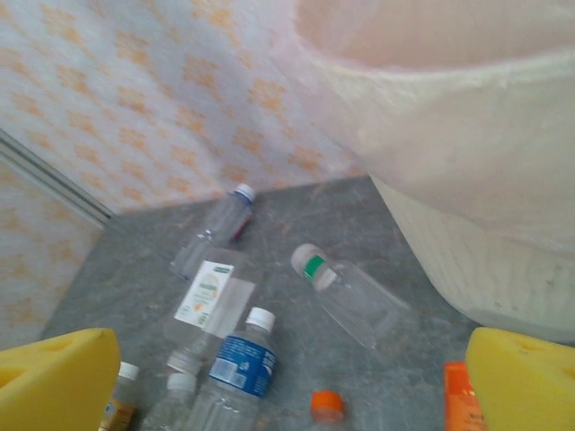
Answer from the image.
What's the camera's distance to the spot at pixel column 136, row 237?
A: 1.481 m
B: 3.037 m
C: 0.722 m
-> C: 0.722 m
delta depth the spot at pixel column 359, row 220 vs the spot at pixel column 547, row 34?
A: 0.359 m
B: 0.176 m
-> B: 0.176 m
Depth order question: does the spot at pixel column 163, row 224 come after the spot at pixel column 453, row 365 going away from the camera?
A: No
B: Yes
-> B: Yes
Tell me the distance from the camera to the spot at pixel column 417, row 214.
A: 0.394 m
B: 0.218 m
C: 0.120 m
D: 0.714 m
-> B: 0.218 m
